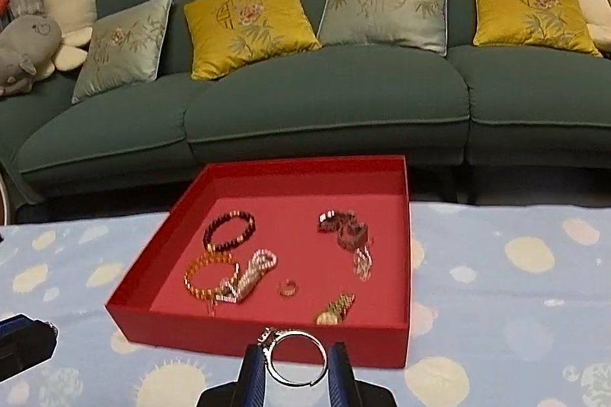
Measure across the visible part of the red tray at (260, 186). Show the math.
Actual size ≈ 25.2 cm
Edges: (143, 249), (409, 263)
Apparent size = √((409 − 143)² + (263 − 249)²) = 266 px
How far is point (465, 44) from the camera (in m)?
1.06
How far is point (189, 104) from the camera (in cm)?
99.3
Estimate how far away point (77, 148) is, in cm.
105.0
